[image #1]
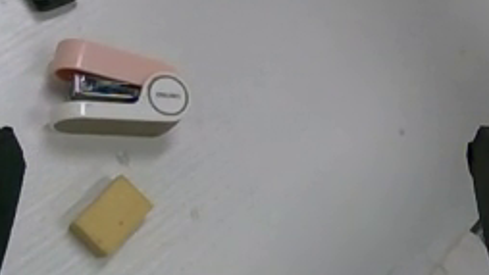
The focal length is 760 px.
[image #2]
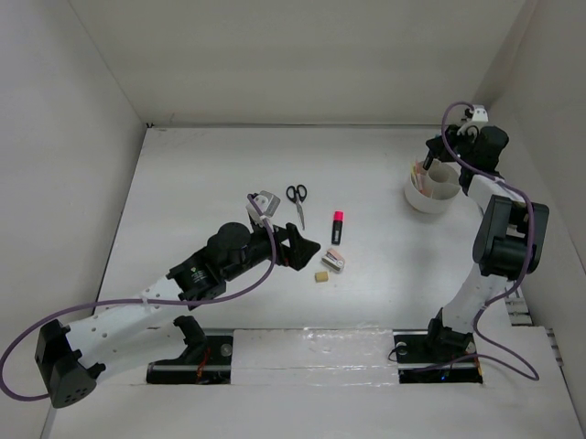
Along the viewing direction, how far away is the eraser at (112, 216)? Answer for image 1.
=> 34.5 centimetres
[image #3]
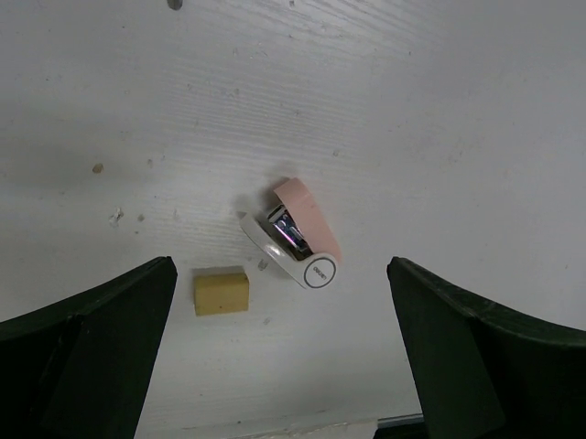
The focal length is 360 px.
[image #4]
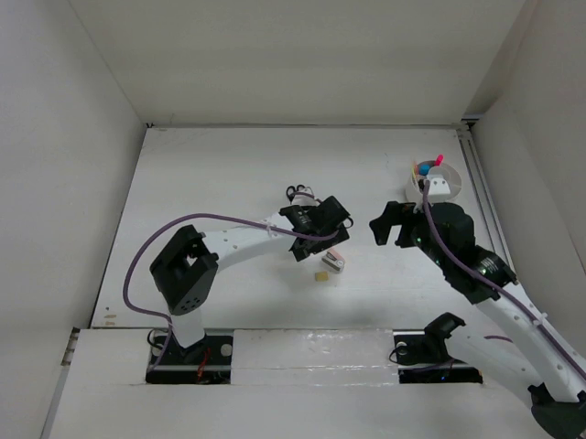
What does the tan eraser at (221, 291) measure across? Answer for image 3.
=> 3.2 centimetres
